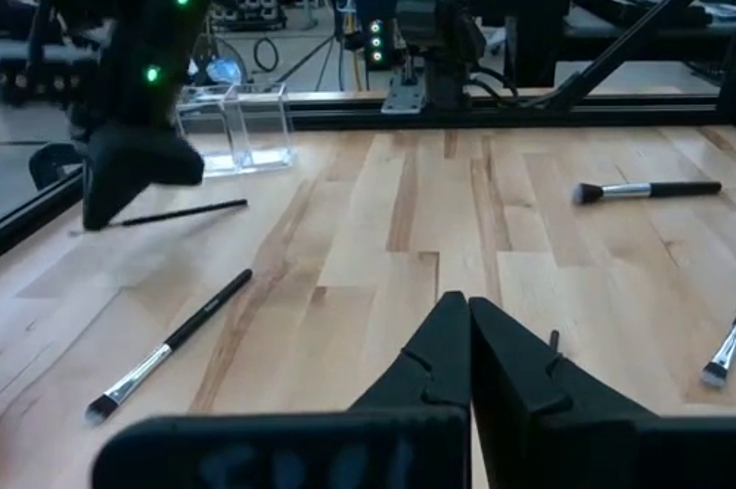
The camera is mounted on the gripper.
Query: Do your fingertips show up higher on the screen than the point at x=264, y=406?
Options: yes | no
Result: yes
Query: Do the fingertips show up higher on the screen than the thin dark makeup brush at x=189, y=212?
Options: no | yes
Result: no
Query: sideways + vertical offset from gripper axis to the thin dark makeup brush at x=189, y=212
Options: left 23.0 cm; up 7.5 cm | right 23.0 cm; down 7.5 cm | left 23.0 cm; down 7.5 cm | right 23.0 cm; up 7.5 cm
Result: left 23.0 cm; down 7.5 cm
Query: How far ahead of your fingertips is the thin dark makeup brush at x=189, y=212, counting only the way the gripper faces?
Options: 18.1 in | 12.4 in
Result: 12.4 in
